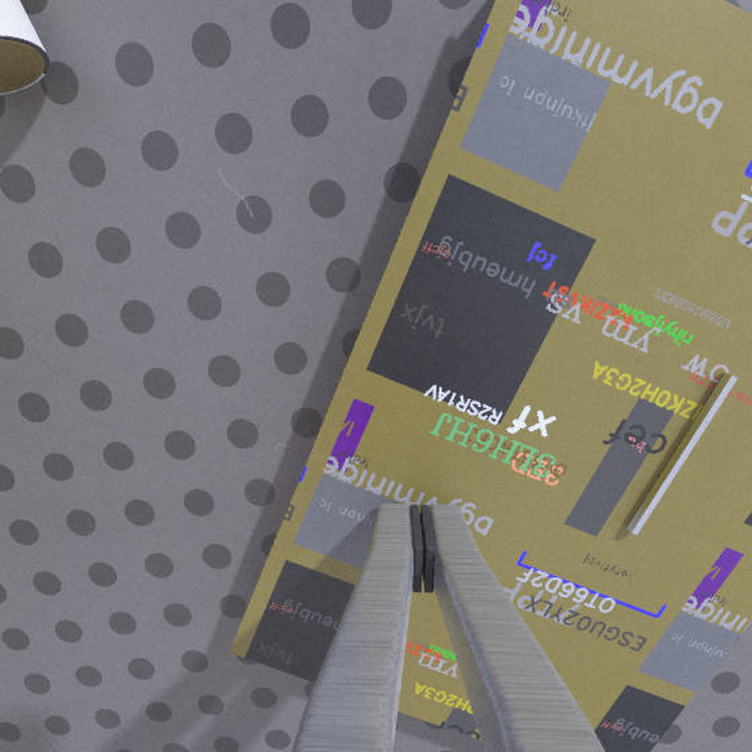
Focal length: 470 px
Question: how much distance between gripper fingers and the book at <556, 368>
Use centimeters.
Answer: 6.0 cm.

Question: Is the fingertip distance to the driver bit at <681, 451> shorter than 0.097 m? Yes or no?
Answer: Yes.

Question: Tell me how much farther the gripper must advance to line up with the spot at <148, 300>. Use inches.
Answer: 0.7 in.

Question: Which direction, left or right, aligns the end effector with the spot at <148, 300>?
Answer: Left.

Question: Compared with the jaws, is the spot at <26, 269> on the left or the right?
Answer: Left.

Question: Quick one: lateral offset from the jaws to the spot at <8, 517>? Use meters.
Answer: 0.142 m to the left.

